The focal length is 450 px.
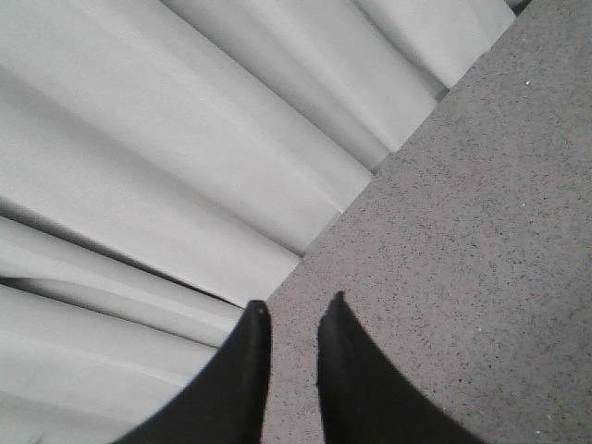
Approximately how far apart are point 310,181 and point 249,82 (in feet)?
0.497

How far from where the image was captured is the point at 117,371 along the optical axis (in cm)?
57.7

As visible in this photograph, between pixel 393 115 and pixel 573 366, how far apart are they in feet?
1.133

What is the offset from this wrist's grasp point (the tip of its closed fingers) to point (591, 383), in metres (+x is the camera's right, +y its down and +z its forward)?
(0.239, 0.112, 0.255)

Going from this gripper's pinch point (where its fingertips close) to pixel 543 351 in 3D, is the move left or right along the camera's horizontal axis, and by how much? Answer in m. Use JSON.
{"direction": "right", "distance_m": 0.217}

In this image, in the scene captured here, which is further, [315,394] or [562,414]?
[315,394]

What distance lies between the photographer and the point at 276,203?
61.3cm

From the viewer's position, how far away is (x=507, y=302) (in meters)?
0.443

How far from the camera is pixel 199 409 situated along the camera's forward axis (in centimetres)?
6.8

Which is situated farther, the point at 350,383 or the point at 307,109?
the point at 307,109

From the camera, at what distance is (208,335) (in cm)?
63.3

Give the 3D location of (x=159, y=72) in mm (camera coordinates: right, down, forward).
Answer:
(-135, -130, 453)

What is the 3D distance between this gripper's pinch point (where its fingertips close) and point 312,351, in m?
0.467

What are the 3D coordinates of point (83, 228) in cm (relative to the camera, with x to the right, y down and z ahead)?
(-21.7, 2.5, 46.9)

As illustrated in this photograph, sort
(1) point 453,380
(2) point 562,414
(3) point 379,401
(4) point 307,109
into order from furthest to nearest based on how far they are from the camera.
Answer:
1. (4) point 307,109
2. (1) point 453,380
3. (2) point 562,414
4. (3) point 379,401

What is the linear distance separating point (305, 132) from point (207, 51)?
15.3 centimetres

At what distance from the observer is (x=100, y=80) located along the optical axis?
450 millimetres

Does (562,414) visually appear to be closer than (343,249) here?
Yes

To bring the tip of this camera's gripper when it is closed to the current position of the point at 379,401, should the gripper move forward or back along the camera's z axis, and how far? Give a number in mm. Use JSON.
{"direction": "back", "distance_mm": 45}

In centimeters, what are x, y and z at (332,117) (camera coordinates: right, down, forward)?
(4.6, -11.1, 58.3)

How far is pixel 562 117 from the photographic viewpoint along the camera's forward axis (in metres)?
0.500

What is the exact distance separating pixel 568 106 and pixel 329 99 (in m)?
0.263

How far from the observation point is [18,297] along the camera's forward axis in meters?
0.479

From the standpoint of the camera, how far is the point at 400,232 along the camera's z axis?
561 millimetres

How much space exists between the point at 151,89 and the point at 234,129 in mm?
93

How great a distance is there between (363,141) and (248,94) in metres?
0.201

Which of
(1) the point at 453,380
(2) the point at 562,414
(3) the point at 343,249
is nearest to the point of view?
(2) the point at 562,414
